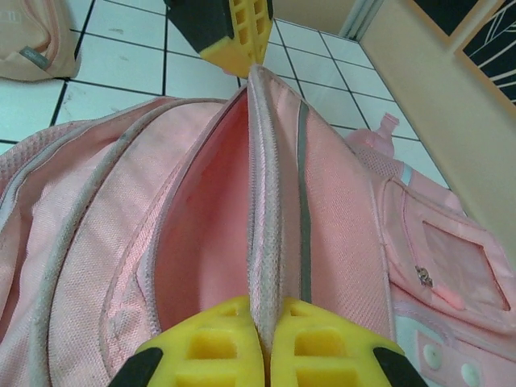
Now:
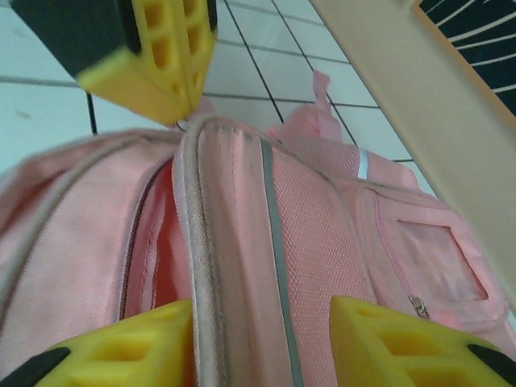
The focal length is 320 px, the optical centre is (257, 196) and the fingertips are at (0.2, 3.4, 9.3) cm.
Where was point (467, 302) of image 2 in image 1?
[482, 302]
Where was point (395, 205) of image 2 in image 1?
[424, 209]
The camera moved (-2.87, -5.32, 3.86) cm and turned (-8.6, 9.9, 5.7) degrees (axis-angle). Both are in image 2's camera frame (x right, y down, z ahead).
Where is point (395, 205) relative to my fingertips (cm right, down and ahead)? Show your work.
Same point in image 1: (424, 209)
Lens distortion: small
With the camera's turn undone = (424, 209) rotated by (8.6, -9.9, -5.7) degrees = (358, 149)
Disparity in y = 149 - 205 = -56 px
Pixels from centre = 149 - 196 = -47 px
Depth = (focal length * move down - pixels from centre * move ahead) / disparity = (320 * (-5.32) - (-47) * 3.86) / (-56) = (-1702.4 - (-181.42)) / (-56) = -1520.98 / (-56) = 27.2 cm
Right of the camera = (x - centre x) * depth / focal length = (395 - 257) * 27.2 / 320 = 11.7 cm
Down from the camera = (y - centre y) * depth / focal length = (205 - 196) * 27.2 / 320 = 0.8 cm
From the fingertips = (right, down, depth) - fingertips = (11.7, 0.8, 27.2) - (0.2, 3.4, 9.3) = (11.5, -2.6, 17.9) cm
Between the fingers? no
